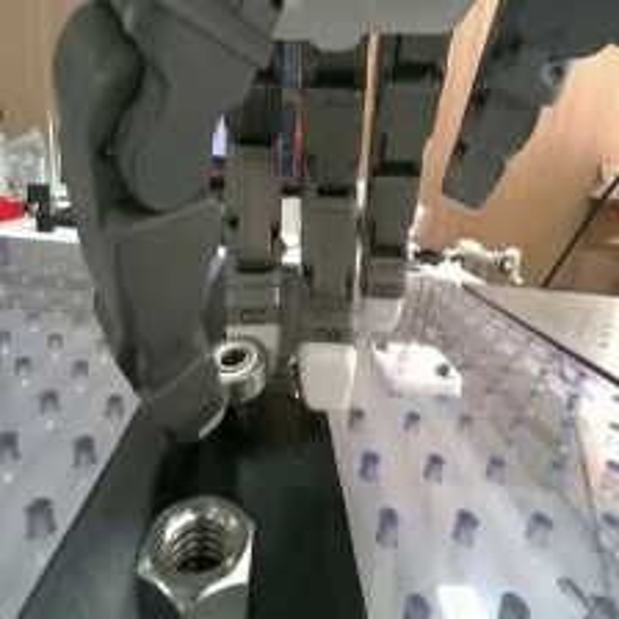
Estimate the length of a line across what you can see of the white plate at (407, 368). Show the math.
Physical span ~ 4.0 cm
Endpoints: (378, 366), (458, 372)
Span in the image = sqrt((458 - 378)**2 + (372 - 366)**2) = 80 px
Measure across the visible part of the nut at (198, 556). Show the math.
Physical span ~ 1.8 cm
Endpoints: (139, 556), (250, 556)
Span in the image = 250 - 139 = 111 px
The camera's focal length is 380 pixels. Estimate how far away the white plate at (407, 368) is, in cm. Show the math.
Distance = focal length * physical span / span in the image = 380 * 4.0 / 80 = 19.0 cm
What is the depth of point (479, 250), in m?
2.493
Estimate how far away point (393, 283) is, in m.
0.160
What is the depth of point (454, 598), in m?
0.093
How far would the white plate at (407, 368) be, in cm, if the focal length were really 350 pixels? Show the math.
Distance = focal length * physical span / span in the image = 350 * 4.0 / 80 = 17.5 cm
